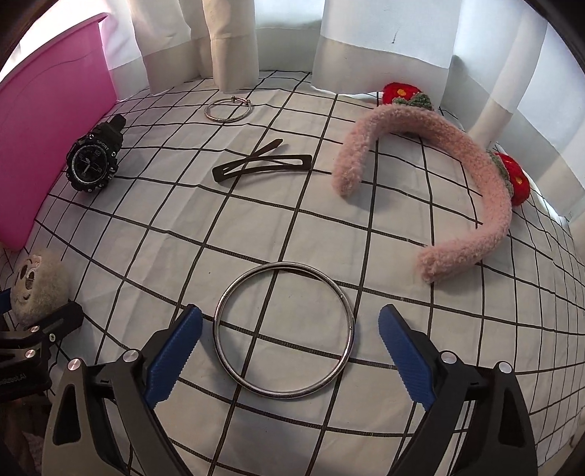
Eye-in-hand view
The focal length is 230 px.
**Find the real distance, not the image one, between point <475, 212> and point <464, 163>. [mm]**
57

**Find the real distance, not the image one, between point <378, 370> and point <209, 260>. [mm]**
110

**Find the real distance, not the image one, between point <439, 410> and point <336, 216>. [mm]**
118

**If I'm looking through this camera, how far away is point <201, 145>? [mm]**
175

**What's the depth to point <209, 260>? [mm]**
126

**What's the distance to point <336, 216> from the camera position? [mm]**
141

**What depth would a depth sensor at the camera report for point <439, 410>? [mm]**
40

